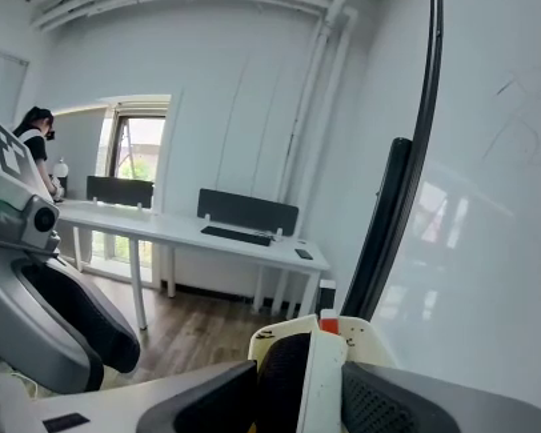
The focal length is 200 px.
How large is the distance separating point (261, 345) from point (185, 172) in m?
1.83

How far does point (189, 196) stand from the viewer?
1.76m

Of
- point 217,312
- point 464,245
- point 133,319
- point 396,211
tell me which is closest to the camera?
point 464,245

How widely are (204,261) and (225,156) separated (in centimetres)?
94.1

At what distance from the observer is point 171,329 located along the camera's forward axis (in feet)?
4.34

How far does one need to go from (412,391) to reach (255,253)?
109.2 centimetres

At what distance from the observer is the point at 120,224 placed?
1.22 m

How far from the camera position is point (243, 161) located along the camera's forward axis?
1.73 meters

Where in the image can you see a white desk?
(199, 235)

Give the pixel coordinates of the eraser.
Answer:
(324,387)

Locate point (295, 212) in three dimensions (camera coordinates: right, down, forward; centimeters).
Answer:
(19.9, -3.5, 165.2)

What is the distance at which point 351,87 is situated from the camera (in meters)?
1.62

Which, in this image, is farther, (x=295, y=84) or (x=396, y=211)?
(x=295, y=84)

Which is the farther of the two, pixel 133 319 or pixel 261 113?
pixel 261 113

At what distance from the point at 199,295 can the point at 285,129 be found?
1.70 m

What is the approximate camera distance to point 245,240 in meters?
1.30

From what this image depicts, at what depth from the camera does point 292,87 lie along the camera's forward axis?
1.66 metres

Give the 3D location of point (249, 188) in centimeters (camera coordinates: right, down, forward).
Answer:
(-17.6, -23.9, 175.0)

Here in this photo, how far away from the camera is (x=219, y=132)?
1.72 m
